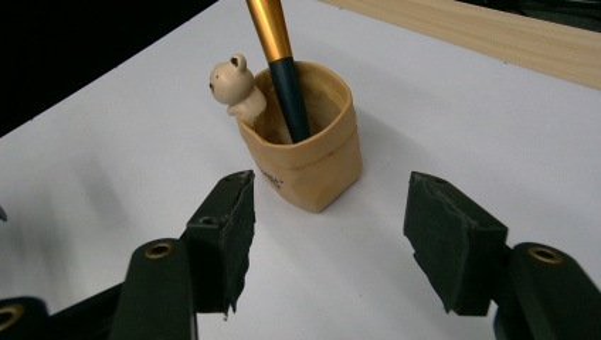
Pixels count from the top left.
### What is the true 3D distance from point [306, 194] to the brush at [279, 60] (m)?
0.087

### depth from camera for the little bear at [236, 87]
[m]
0.175

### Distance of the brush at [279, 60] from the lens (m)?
0.193

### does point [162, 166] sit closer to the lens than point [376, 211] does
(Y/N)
N

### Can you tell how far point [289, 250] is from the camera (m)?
0.212

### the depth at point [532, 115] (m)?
0.222

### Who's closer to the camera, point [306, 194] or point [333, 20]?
point [306, 194]

